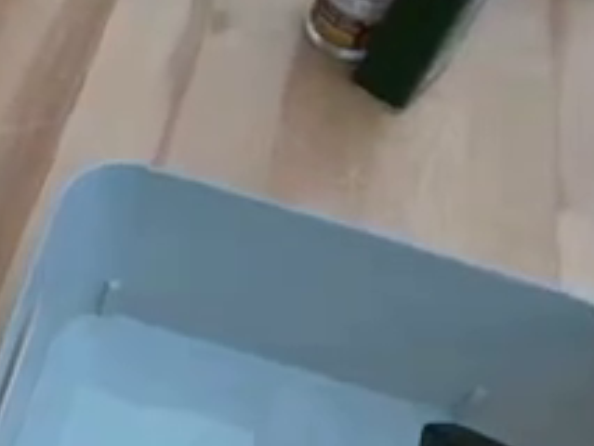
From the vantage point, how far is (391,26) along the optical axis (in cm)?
44.9

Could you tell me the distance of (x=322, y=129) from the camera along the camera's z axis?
1.481 feet

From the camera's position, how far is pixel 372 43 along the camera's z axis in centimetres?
46.2

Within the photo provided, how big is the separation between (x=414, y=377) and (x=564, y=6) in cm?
31.3

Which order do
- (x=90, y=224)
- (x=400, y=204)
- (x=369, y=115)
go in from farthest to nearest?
(x=369, y=115) > (x=400, y=204) > (x=90, y=224)

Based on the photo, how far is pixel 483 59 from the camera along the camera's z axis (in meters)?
0.527

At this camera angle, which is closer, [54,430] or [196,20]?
[54,430]

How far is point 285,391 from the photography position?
35.0 cm

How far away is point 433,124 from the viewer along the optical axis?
1.570ft

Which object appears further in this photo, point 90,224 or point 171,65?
point 171,65

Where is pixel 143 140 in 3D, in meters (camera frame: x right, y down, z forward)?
(-0.070, -0.037, 0.409)

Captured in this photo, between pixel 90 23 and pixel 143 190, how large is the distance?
0.183 meters

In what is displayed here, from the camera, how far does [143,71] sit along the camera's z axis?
43.8 centimetres

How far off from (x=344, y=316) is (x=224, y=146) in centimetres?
12.4

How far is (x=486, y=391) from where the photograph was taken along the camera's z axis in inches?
13.84

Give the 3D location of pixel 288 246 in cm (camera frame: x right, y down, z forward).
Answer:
(-0.4, 0.8, 31.0)

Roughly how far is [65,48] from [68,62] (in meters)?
0.010

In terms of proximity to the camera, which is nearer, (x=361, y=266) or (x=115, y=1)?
(x=361, y=266)

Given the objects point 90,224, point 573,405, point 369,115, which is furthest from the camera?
point 369,115

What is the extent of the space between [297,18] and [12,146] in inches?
7.24

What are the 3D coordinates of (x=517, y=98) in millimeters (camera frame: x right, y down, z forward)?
(111, -63, 513)

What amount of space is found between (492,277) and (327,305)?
0.055m

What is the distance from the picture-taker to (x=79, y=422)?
0.312m
